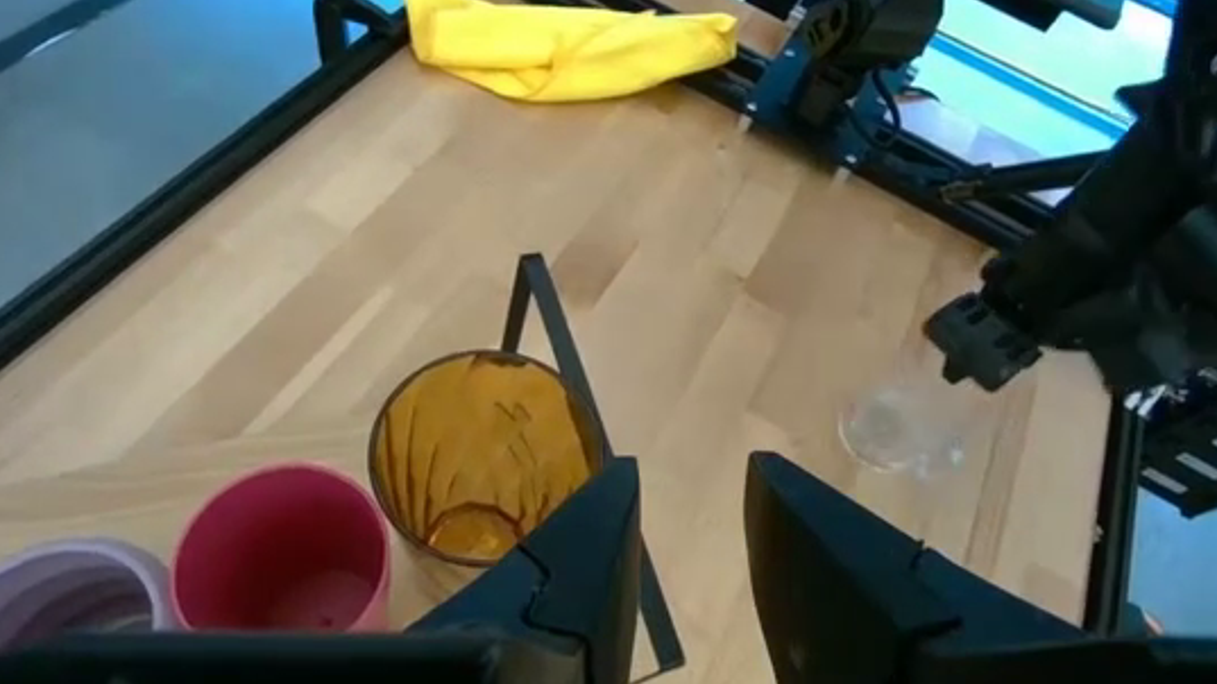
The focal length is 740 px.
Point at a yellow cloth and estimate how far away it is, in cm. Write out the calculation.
Pixel: (540, 53)
Edges: (410, 28), (705, 68)
Apparent span = √((705 − 410)² + (68 − 28)²) = 298 px
True span ≈ 28.0 cm
Distance = focal length × true span ÷ apparent span = 740 × 28.0 ÷ 298 = 69.5 cm
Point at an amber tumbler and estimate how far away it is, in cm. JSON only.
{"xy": [483, 435], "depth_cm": 35.2}
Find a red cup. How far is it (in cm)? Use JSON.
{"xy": [282, 558], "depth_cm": 33.4}
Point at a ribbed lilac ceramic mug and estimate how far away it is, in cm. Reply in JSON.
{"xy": [82, 585], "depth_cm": 30.1}
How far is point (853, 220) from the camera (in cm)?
69.3
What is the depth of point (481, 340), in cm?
53.4
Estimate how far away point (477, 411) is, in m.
0.330
